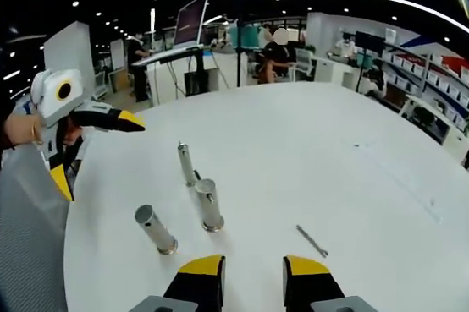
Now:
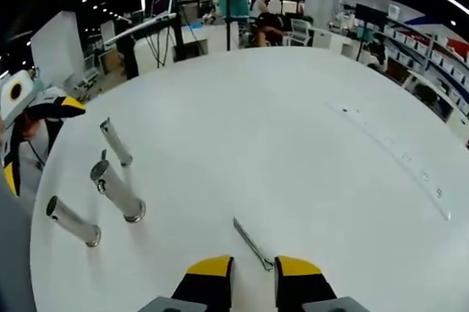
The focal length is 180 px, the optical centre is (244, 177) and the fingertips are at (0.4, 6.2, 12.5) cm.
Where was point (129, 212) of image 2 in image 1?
[213, 223]
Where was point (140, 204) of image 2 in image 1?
[220, 218]
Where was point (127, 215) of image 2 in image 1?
[211, 225]
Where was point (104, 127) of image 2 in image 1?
[182, 149]
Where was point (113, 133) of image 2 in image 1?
[188, 156]
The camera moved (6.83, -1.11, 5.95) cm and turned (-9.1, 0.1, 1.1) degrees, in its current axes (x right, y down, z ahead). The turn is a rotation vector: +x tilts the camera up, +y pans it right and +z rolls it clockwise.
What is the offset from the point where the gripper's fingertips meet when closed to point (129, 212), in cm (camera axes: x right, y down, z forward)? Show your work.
Match in image 1: (213, 223)
Lens distortion: too large to triangulate
Depth ≈ 13.5 cm
Right of the camera ≈ -10.4 cm
Down from the camera ≈ 3.1 cm
Offset = (right, down, depth) - fingertips = (-10.4, 3.1, 13.5) - (0.4, 6.2, 12.5) = (-10.8, -3.1, 1.0) cm
Between the fingers? no
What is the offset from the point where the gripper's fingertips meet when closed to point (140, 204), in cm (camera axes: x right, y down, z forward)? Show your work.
Match in image 1: (220, 218)
Lens distortion: too large to triangulate
Depth ≈ 14.8 cm
Right of the camera ≈ -9.9 cm
Down from the camera ≈ 2.5 cm
Offset = (right, down, depth) - fingertips = (-9.9, 2.5, 14.8) - (0.4, 6.2, 12.5) = (-10.3, -3.7, 2.3) cm
Between the fingers? no
